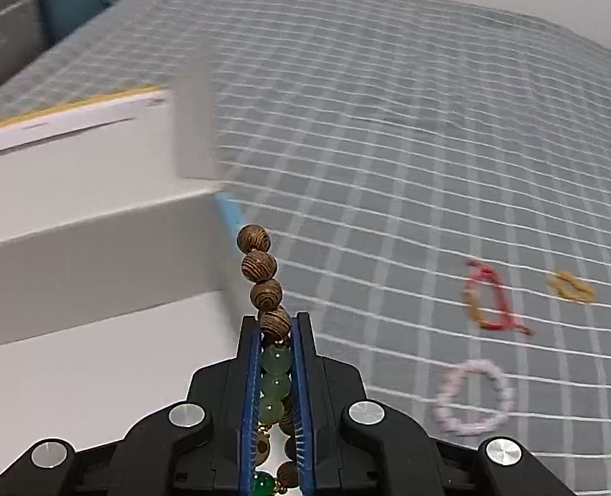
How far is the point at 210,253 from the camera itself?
0.359m

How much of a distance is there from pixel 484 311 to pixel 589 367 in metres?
0.133

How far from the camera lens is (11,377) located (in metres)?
0.310

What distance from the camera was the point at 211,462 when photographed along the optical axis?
0.068 meters

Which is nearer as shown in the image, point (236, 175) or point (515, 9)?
point (236, 175)

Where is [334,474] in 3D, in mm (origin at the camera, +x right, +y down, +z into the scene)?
(5, 38, 68)

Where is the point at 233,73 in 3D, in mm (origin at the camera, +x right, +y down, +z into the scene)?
(-125, -309, 734)

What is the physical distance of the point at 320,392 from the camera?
0.280 feet

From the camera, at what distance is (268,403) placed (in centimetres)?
11.2

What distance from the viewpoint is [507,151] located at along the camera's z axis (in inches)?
25.38

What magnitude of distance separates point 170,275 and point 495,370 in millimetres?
301

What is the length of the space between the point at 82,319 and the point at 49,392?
0.242ft

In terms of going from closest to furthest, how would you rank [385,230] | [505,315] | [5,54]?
[505,315] < [385,230] < [5,54]

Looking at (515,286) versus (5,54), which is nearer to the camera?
(515,286)

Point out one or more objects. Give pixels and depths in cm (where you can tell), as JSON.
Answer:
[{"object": "beaded bracelet", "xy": [265, 286]}, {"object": "white box", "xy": [47, 330], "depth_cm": 34.1}]

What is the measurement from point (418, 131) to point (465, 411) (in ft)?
1.472

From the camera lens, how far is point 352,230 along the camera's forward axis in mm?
480

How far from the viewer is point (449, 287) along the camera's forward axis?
435 millimetres
